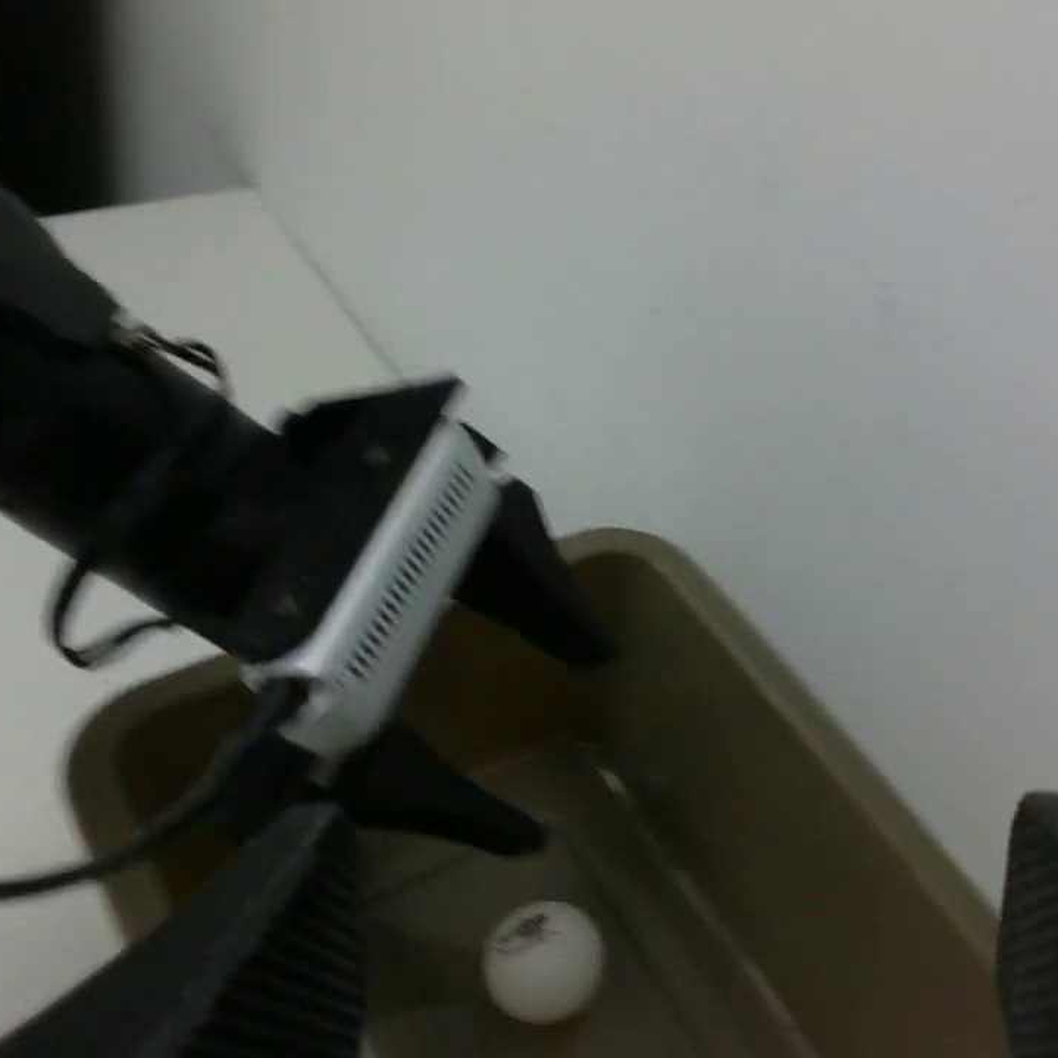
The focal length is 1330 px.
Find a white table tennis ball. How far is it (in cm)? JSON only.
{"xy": [545, 952], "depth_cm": 47.7}
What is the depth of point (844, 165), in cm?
40.1
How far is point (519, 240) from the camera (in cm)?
56.9
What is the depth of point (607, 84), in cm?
48.9
